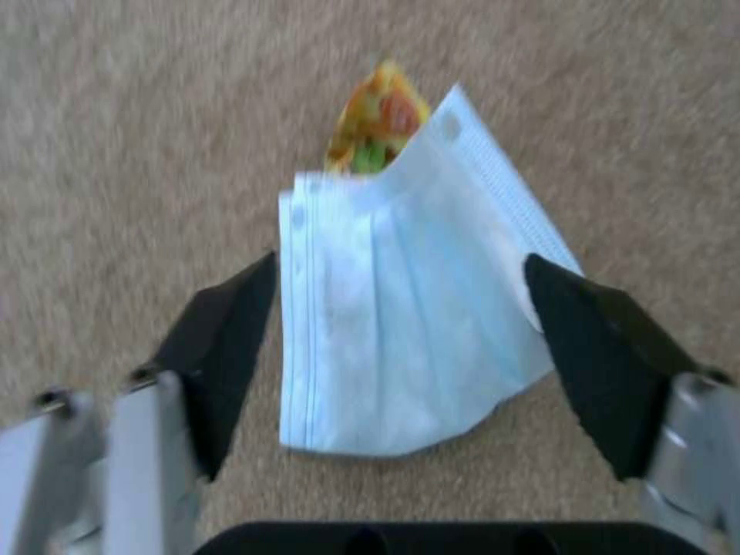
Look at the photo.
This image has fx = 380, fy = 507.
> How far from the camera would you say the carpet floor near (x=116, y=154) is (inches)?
7.9 in
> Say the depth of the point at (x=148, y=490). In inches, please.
2.4 in
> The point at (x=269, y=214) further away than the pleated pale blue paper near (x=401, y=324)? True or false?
true
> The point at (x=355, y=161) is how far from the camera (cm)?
17.0 cm
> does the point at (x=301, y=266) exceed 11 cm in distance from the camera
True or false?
true
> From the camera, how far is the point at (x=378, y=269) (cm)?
16.4 cm
